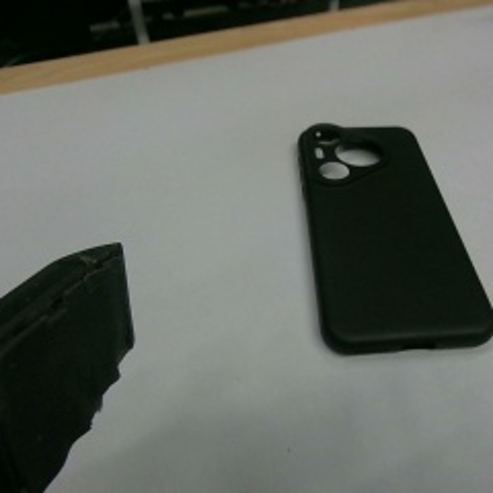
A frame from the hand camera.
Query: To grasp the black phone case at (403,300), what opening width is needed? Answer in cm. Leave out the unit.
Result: 7.6
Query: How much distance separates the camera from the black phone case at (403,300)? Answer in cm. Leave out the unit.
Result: 20.0
